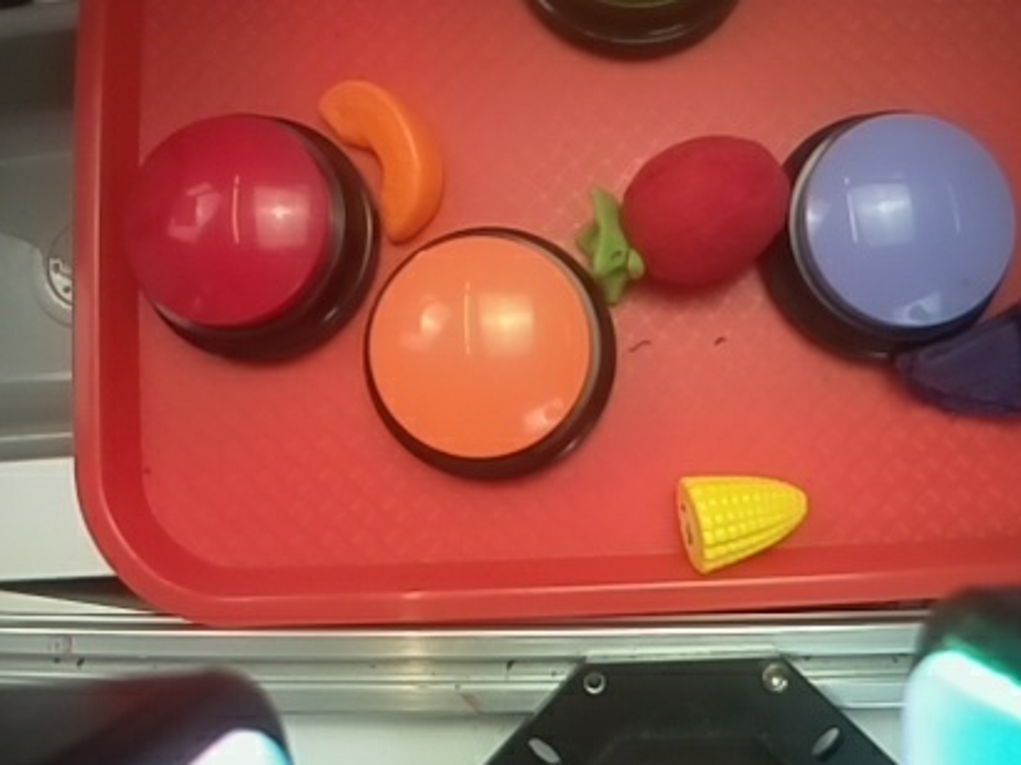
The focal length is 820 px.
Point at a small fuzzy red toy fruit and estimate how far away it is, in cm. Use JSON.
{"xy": [706, 212], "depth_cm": 25.5}
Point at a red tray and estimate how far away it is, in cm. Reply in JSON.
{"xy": [604, 579], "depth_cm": 28.2}
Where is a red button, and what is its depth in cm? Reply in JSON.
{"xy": [239, 227], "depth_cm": 26.1}
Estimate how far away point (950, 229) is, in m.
0.260
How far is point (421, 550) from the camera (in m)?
0.288
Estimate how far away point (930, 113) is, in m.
0.300
